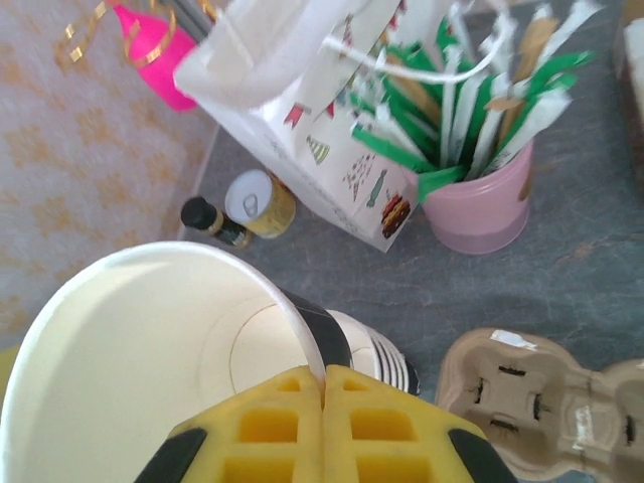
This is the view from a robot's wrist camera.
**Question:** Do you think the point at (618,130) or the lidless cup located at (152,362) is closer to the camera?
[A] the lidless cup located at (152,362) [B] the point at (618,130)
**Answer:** [A]

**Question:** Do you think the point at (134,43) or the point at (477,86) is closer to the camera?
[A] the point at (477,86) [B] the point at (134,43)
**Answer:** [A]

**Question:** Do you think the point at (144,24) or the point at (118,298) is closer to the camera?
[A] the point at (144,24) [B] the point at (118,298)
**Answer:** [B]

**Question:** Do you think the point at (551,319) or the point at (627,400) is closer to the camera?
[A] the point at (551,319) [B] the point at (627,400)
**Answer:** [B]

